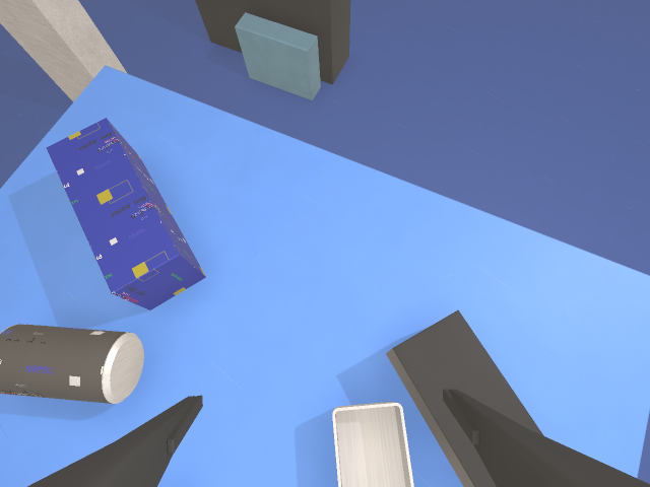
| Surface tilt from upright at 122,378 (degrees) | 0 |
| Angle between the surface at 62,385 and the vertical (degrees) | 53 |
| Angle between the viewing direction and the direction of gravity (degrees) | 21 |
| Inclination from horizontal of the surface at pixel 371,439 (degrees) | 0 |
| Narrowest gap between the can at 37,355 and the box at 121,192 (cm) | 3 |
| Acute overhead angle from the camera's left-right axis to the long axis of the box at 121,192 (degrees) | 57 |
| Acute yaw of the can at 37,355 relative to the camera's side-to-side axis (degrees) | 5 |
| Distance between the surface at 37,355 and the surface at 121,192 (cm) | 17 |
